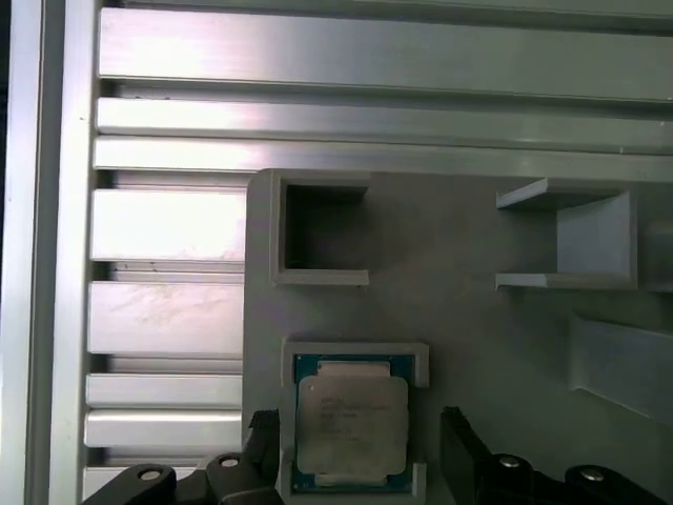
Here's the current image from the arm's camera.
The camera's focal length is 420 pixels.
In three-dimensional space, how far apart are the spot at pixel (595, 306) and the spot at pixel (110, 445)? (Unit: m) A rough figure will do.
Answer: around 0.22 meters
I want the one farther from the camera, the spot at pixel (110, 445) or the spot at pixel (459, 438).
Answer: the spot at pixel (110, 445)
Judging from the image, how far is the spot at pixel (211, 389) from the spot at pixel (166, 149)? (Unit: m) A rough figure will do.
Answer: around 0.11 meters
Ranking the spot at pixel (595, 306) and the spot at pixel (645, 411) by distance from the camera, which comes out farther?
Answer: the spot at pixel (595, 306)
